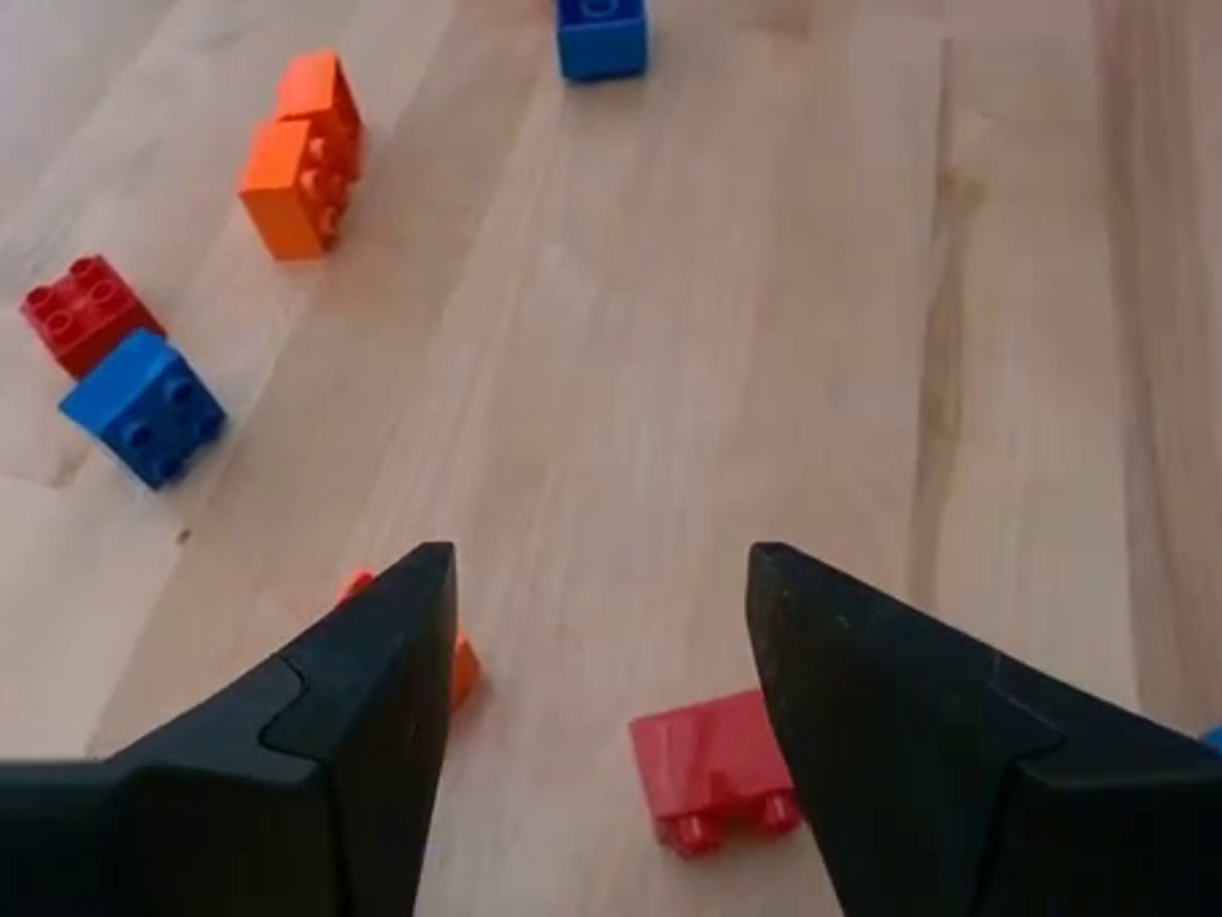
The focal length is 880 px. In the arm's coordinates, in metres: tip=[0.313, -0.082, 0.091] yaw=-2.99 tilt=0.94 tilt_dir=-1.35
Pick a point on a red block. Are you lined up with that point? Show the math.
Red block: pixel (718, 772)
Going straight down, the gripper lands at: (610, 780)
Offset right in the picture ≈ 0.020 m
Offset up in the picture ≈ -0.006 m
Picture right, in the arm's axes = (cos(yaw), sin(yaw)) = (cos(-2.99), sin(-2.99)) = (-0.989, -0.151)
Picture up, in the arm's axes = (-sin(yaw), cos(yaw)) = (0.151, -0.989)
Move = offset right × picture right + offset up × picture up = 0.020 × (-0.989, -0.151) + (-0.006) × (0.151, -0.989) = (-0.021, 0.003) m
Goal = tip + move = (0.313, -0.082) + (-0.021, 0.003) = (0.292, -0.079) m
Distance to move = √((-0.021)² + 0.003²) = 0.021 m
Lined up (within 0.02 m)? 0.021 ≥ 0.02, so no
